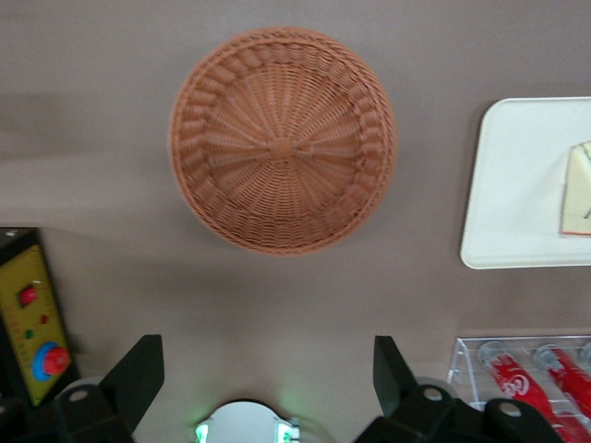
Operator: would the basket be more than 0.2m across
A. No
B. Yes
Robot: B.
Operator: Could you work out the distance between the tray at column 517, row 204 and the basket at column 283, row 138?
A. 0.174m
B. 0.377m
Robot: B.
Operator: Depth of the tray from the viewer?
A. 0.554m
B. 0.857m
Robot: A.
